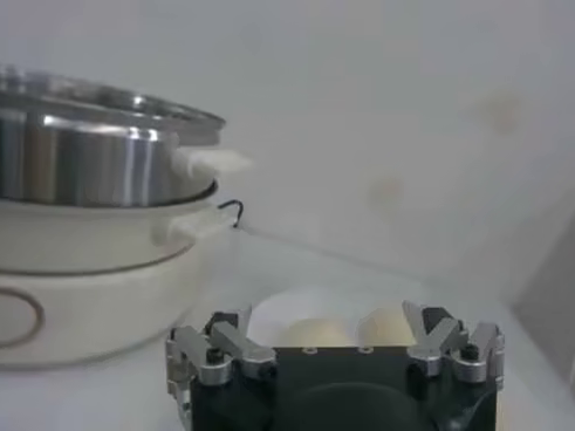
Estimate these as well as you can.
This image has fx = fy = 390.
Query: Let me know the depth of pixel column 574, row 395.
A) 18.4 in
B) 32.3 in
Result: A
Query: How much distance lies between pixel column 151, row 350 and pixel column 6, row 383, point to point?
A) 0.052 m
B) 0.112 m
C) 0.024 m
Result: B
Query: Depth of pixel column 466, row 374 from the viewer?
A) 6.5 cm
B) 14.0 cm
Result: B
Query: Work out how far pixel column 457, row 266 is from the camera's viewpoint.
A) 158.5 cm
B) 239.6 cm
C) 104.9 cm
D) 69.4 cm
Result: D
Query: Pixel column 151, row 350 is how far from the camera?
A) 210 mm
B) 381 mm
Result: B
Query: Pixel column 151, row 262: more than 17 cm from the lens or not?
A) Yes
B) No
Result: A
